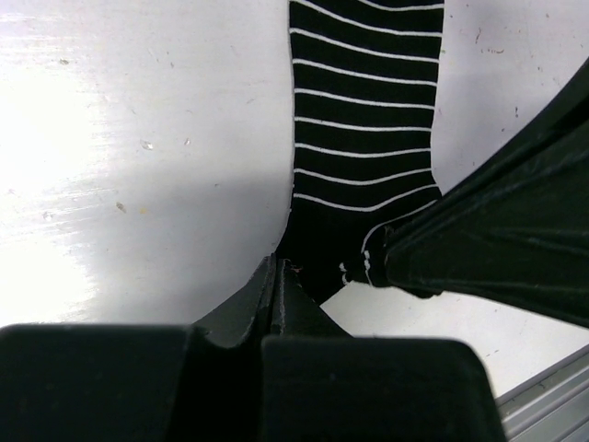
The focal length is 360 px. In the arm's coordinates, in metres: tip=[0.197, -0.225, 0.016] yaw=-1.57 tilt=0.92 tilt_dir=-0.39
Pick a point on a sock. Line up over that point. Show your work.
Sock: pixel (364, 55)
Going straight down, the gripper lands at: (271, 263)
Error right in the picture ≈ 0.042 m
Error up in the picture ≈ 0.094 m
Picture right, in the arm's axes = (cos(yaw), sin(yaw)) = (cos(-1.57), sin(-1.57)) = (0.001, -1.000)
Picture up, in the arm's axes = (-sin(yaw), cos(yaw)) = (1.000, 0.001)
Move = error right · picture right + error up · picture up = 0.042 · (0.001, -1.000) + 0.094 · (1.000, 0.001) = (0.094, -0.042) m
Target = tip + move = (0.197, -0.225) + (0.094, -0.042) = (0.291, -0.267) m
Distance to move = √(0.094² + (-0.042)²) = 0.103 m
Lined up already (within 0.02 m)? 0.103 ≥ 0.02, so no
